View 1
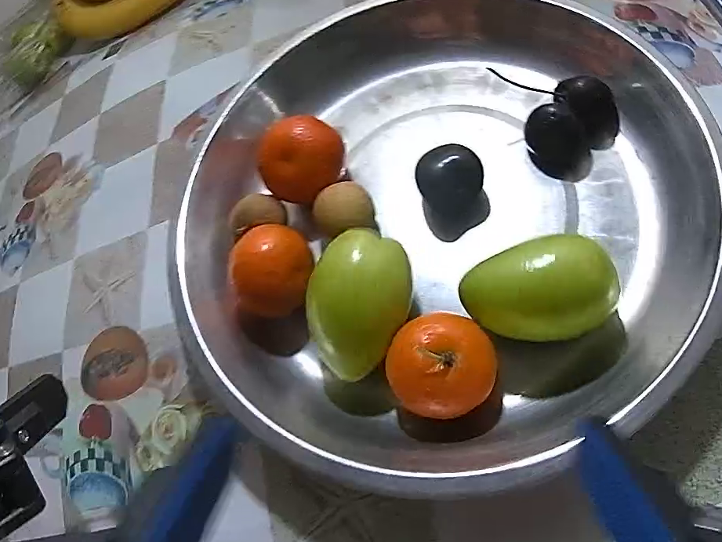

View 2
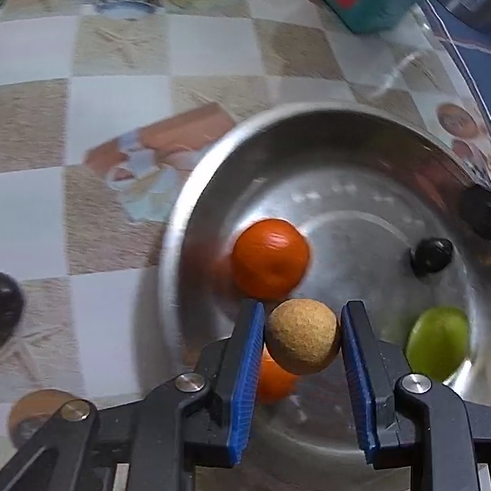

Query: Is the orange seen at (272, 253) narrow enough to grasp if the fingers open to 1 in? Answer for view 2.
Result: No
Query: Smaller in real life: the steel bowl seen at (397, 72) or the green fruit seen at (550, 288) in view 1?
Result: green fruit
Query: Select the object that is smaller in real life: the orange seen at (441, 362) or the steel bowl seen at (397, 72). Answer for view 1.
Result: orange
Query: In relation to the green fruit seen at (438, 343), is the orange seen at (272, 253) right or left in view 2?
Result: left
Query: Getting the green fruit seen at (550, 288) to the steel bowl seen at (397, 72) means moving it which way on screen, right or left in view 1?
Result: left
